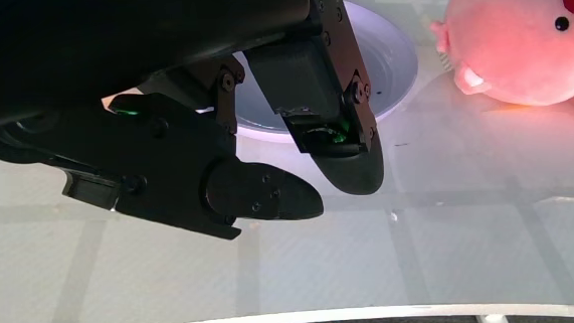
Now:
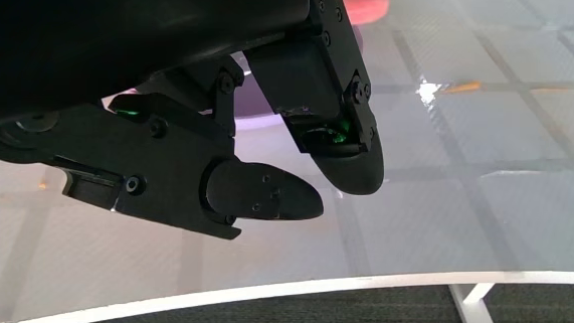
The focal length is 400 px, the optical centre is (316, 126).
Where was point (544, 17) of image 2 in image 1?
out of view
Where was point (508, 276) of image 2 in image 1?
[572, 310]
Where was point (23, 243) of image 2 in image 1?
[82, 256]
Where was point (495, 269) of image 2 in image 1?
[558, 302]
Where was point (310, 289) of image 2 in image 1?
[368, 315]
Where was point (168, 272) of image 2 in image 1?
[226, 292]
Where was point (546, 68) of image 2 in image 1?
out of view
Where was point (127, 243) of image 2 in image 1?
[183, 260]
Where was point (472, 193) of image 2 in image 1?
[529, 220]
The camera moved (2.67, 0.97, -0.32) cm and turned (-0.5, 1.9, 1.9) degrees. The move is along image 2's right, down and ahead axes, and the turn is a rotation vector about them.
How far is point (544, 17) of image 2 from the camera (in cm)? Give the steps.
In image 1: out of view, so can't triangulate
Depth ≈ 44.9 cm
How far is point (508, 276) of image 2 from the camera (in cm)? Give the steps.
In image 1: (572, 310)
Lens distortion: small
Corrected for the turn = (572, 310) rotated by (0.5, -1.9, -1.9) degrees = (558, 294)
Disparity in x = 558 - 508 = 50 px
Pixels from centre = 558 - 316 = 242 px
Depth = (focal length * move right - pixels from centre * move ahead) / disparity = (400 * 2.67 - 242 * (-0.32)) / 50 = (1068 - (-77.44)) / 50 = 1145.44 / 50 = 22.9 cm
